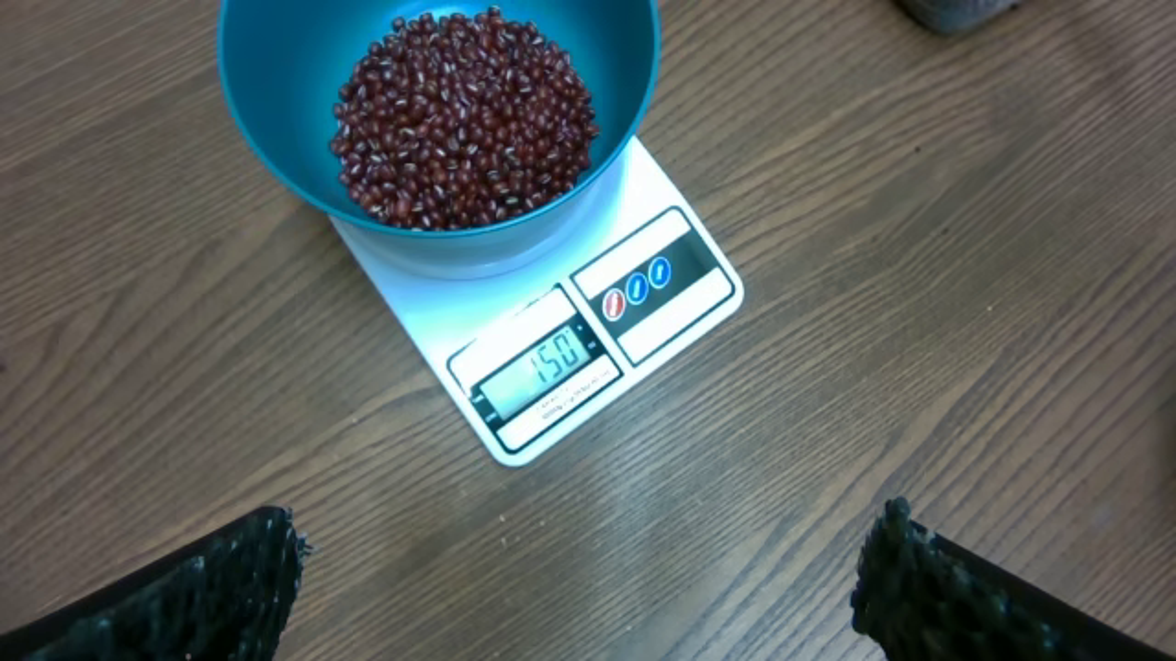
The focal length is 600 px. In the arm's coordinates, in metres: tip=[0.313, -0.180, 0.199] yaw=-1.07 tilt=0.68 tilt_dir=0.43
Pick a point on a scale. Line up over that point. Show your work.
Scale: at (684, 318)
Where the gripper would land: (562, 490)
Error right in the image ≈ 0.060 m
Error up in the image ≈ 0.086 m
Image right, in the arm's axes = (cos(yaw), sin(yaw)) = (cos(-1.07), sin(-1.07)) = (0.480, -0.877)
Image up, in the arm's axes = (-sin(yaw), cos(yaw)) = (0.877, 0.480)
Move = error right × image right + error up × image up = 0.060 × (0.480, -0.877) + 0.086 × (0.877, 0.480) = (0.104, -0.011) m
Target = tip + move = (0.313, -0.180) + (0.104, -0.011) = (0.417, -0.191) m
Distance to move = √(0.104² + (-0.011)²) = 0.105 m
Lined up before moving (within 0.02 m)? 0.105 ≥ 0.02, so no
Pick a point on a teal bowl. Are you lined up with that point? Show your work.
Teal bowl: at (272, 151)
Where the gripper would land: (562, 490)
Error right in the image ≈ -0.114 m
Error up in the image ≈ 0.126 m
Image right, in the arm's axes = (cos(yaw), sin(yaw)) = (cos(-1.07), sin(-1.07)) = (0.480, -0.877)
Image up, in the arm's axes = (-sin(yaw), cos(yaw)) = (0.877, 0.480)
Move = error right × image right + error up × image up = -0.114 × (0.480, -0.877) + 0.126 × (0.877, 0.480) = (0.056, 0.160) m
Target = tip + move = (0.313, -0.180) + (0.056, 0.160) = (0.369, -0.020) m
Distance to move = √(0.056² + 0.160²) = 0.170 m
Lined up (within 0.02 m)? 0.170 ≥ 0.02, so no
